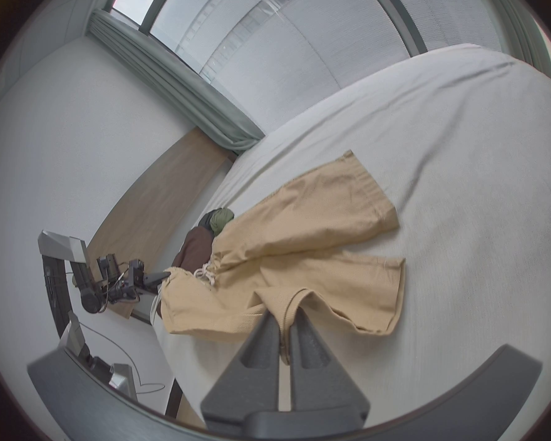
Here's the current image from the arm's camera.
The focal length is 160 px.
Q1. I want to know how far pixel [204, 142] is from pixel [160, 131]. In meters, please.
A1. 0.369

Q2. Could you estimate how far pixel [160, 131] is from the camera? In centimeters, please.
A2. 101.6

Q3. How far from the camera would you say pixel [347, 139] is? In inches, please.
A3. 14.5

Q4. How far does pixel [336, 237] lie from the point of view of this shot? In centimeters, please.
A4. 20.6

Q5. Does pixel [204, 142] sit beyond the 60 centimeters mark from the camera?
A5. Yes.

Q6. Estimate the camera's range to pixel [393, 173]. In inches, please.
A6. 8.5

